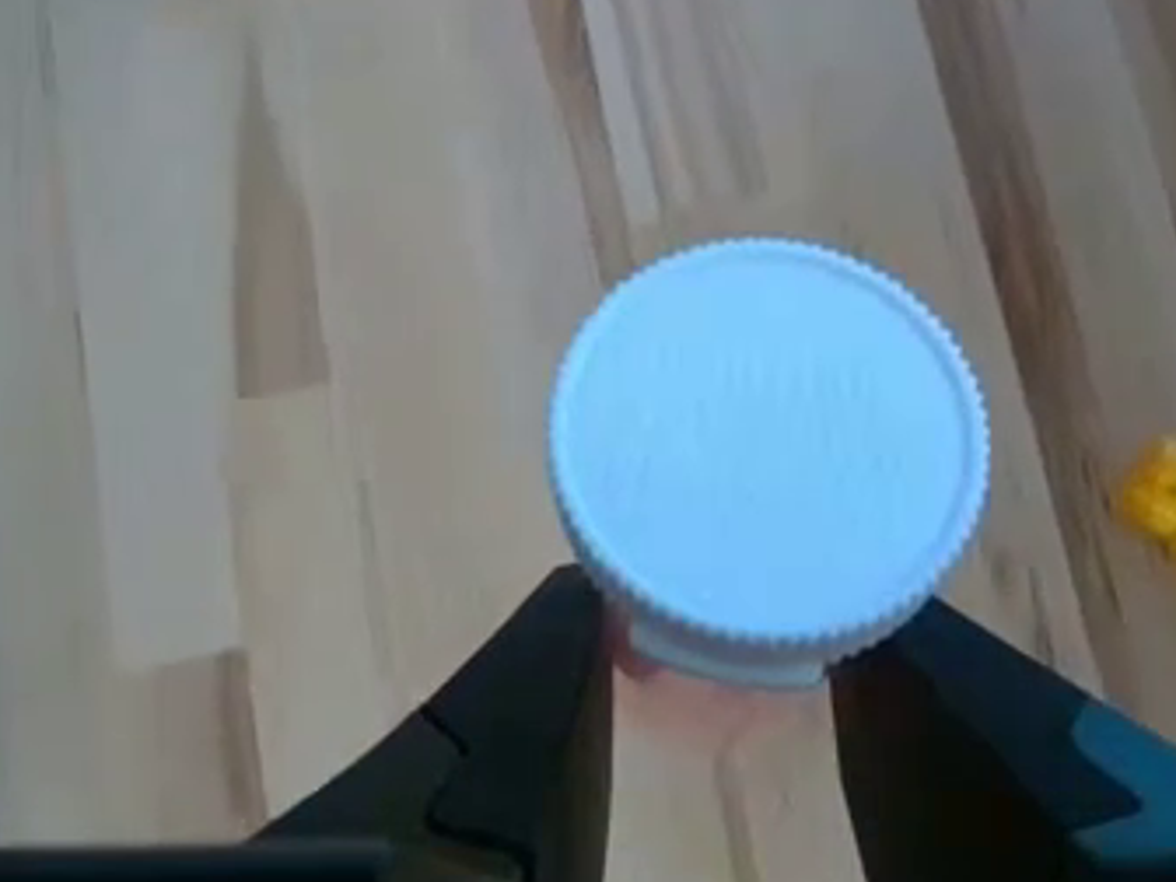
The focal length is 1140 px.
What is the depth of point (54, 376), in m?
0.35
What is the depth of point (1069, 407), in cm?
27.3
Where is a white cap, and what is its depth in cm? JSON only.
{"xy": [764, 397], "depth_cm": 7.1}
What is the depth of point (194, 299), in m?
0.34
